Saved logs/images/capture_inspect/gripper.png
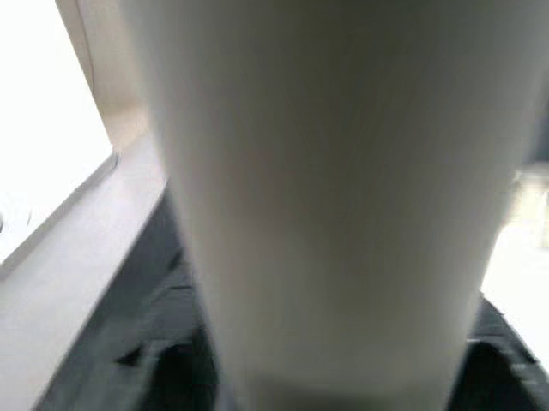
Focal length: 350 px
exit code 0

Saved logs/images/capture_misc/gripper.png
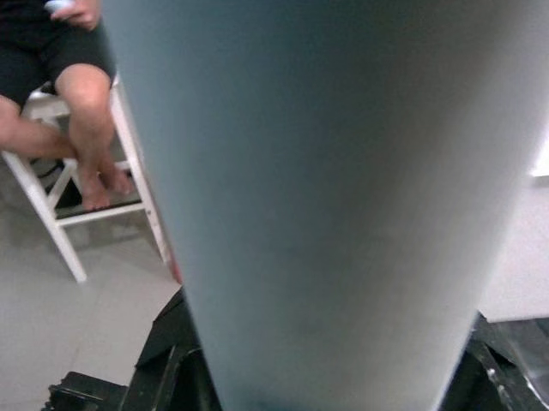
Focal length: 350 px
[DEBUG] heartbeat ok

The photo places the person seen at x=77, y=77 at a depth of 91.0 cm.
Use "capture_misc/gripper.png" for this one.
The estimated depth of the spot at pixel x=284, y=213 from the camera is 4.5 cm.
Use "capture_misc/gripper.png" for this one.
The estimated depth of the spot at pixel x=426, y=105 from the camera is 3.8 cm.
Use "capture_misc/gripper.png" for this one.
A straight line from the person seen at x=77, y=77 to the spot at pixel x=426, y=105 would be 107.5 cm long.
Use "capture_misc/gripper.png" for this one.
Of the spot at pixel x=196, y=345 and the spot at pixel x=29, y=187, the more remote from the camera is the spot at pixel x=29, y=187.
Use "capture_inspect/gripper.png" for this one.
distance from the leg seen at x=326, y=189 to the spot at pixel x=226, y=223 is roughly 1.6 cm
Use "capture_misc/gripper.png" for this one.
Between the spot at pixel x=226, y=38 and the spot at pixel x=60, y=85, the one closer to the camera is the spot at pixel x=226, y=38.
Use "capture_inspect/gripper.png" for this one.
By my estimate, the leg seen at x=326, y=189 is 4.1 cm from the camera.
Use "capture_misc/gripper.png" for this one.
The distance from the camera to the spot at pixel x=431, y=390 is 6.2 cm.
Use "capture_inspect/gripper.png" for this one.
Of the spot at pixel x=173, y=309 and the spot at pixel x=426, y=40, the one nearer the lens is the spot at pixel x=426, y=40.
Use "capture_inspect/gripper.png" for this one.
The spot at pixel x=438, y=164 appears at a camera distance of 4.1 cm.
